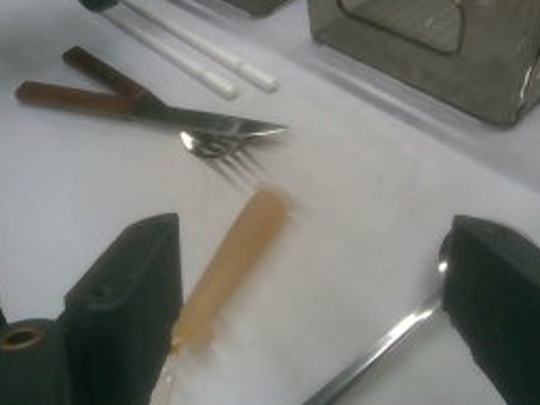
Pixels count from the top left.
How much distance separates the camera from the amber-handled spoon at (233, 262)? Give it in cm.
20.0 cm
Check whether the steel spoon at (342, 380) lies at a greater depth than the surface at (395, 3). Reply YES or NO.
NO
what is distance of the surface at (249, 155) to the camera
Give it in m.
0.256 m
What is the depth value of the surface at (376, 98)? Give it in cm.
27.0 cm
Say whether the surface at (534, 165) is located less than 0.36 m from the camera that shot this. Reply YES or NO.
YES
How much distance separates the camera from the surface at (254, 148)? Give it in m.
0.259 m
